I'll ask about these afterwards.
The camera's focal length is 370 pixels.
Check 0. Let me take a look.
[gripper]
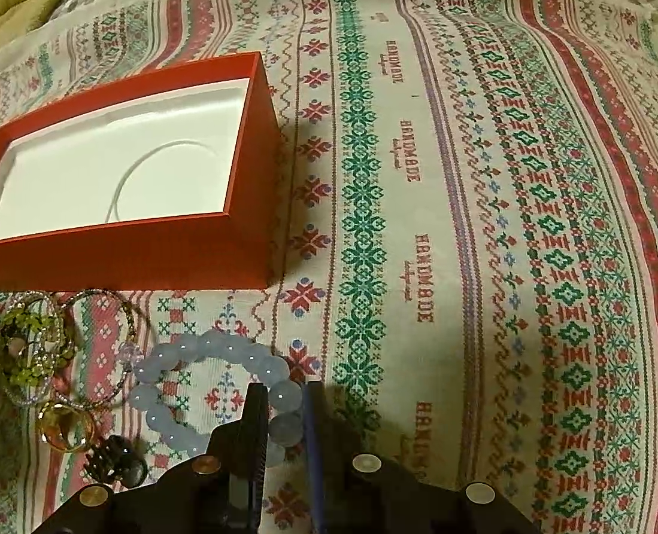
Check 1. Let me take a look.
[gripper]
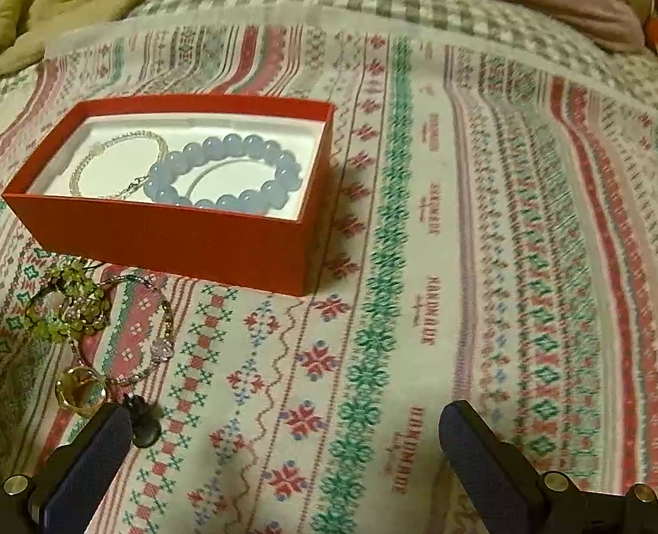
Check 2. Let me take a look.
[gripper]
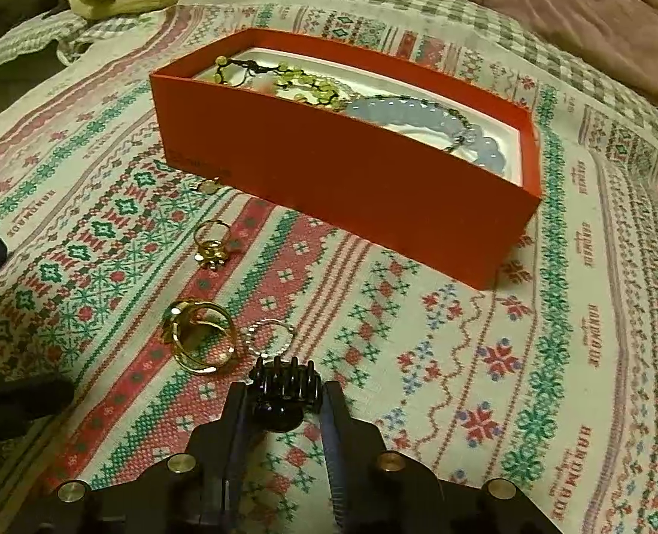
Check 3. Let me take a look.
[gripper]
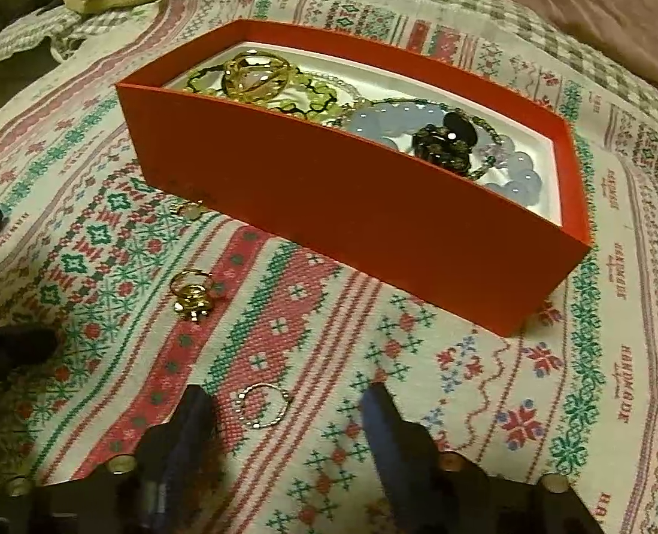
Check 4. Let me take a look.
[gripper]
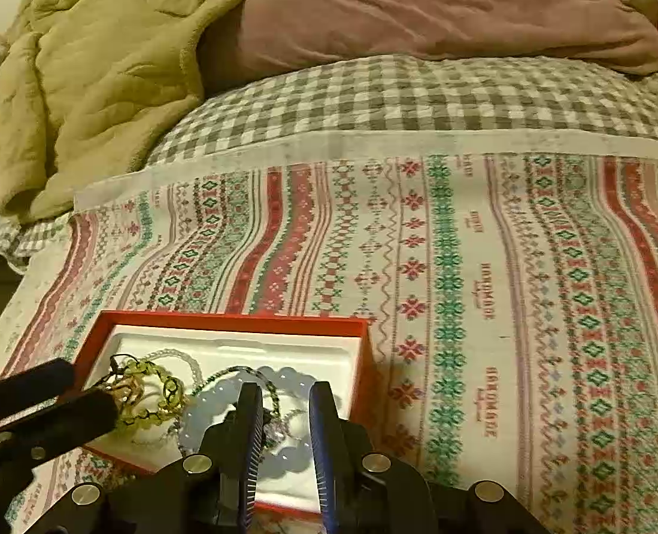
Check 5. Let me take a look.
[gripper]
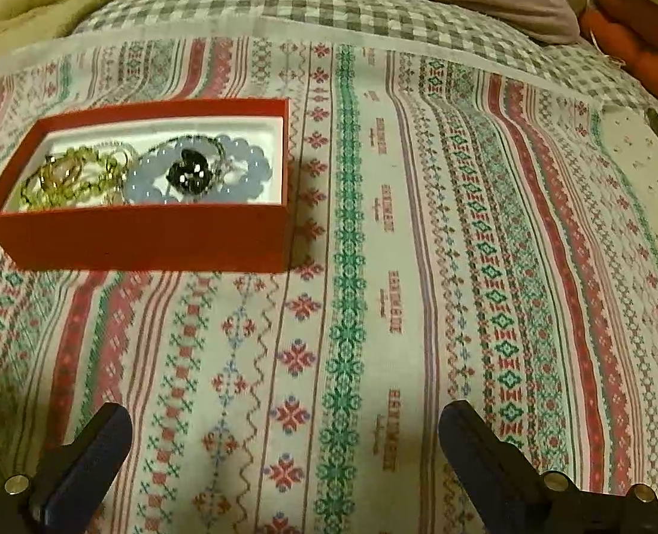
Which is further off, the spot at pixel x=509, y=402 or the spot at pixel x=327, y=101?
the spot at pixel x=327, y=101
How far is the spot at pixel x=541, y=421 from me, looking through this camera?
16.8 cm
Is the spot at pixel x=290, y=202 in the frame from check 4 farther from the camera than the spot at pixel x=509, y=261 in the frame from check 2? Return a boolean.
true
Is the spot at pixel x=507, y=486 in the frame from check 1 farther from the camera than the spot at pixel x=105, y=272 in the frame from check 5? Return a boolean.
false
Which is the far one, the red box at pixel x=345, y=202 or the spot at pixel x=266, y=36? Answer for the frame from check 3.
the spot at pixel x=266, y=36
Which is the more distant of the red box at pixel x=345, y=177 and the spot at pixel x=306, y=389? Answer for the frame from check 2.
the red box at pixel x=345, y=177
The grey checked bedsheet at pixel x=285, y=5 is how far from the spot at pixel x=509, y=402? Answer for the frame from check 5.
42.9 cm
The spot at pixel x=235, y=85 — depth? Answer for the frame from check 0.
15.2 cm
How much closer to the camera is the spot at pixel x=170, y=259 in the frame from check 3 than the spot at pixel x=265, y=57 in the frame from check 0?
7.7 cm
